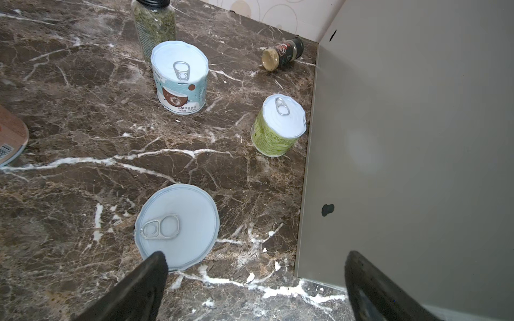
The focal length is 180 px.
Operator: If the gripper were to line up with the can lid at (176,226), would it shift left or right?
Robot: left
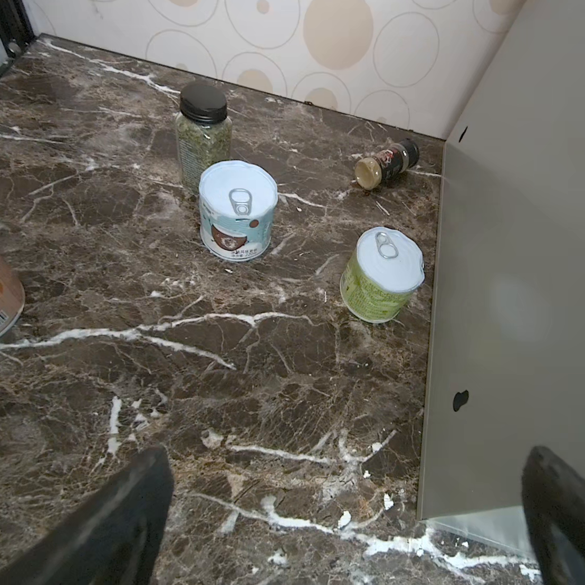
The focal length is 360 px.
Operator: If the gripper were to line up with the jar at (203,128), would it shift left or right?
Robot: left
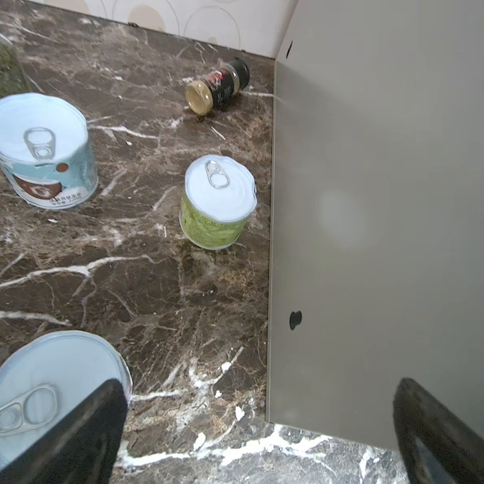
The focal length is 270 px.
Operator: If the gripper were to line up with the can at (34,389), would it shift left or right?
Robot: left
